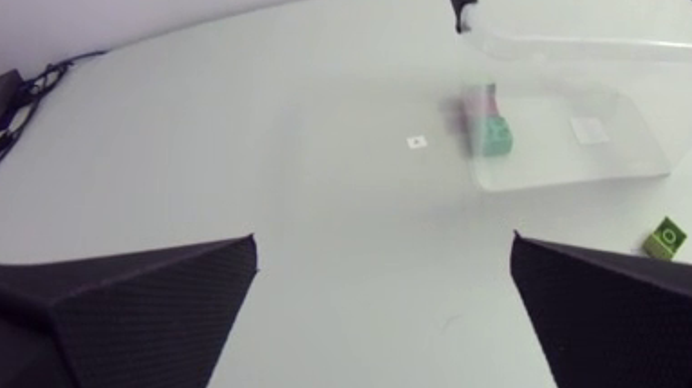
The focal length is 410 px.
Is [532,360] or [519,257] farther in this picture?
[532,360]

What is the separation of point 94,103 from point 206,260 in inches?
23.59

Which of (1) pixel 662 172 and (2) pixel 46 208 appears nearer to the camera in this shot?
(1) pixel 662 172

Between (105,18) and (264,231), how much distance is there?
1.746 ft

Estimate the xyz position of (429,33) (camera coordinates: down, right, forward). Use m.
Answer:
(-0.223, 0.114, 0.529)

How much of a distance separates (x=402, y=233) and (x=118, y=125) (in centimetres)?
40.4

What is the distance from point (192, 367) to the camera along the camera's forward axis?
7.4 centimetres

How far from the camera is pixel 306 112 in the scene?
457 mm

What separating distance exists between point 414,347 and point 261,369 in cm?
11.7

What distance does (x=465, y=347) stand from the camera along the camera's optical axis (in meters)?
0.282

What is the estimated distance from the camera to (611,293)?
60 millimetres

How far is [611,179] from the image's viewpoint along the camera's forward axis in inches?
13.63

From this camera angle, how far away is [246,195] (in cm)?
39.5

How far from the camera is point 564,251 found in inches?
3.08

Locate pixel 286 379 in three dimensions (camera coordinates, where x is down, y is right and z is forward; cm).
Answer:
(14.1, -4.7, 28.5)

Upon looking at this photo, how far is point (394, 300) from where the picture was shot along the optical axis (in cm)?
31.4
